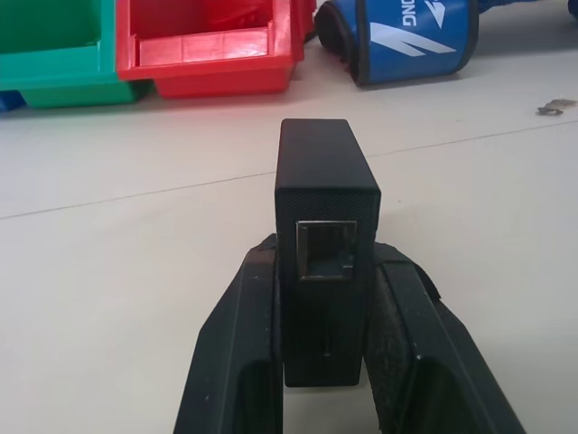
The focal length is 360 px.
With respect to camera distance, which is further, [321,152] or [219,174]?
[219,174]

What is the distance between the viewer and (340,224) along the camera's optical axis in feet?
0.23

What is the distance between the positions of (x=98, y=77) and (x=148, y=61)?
4.2 centimetres

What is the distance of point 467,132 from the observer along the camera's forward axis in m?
0.20

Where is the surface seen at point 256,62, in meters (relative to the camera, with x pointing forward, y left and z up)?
(0.234, 0.021, 0.103)

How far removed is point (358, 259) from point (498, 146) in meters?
0.16

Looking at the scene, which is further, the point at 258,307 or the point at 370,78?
the point at 370,78

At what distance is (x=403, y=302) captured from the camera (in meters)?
0.07

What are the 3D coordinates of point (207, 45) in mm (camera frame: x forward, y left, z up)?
(239, 56, 117)

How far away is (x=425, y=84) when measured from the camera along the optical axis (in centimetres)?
26.0

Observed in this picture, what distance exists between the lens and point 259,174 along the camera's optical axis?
19.2 centimetres

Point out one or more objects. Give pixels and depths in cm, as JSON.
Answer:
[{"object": "small black box", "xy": [324, 226], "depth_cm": 7.1}]

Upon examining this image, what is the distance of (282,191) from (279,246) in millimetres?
12

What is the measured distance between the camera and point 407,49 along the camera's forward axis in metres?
0.23

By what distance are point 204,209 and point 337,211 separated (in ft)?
0.38

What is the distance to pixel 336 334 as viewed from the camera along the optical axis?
8.1 centimetres

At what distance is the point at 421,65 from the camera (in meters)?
0.24
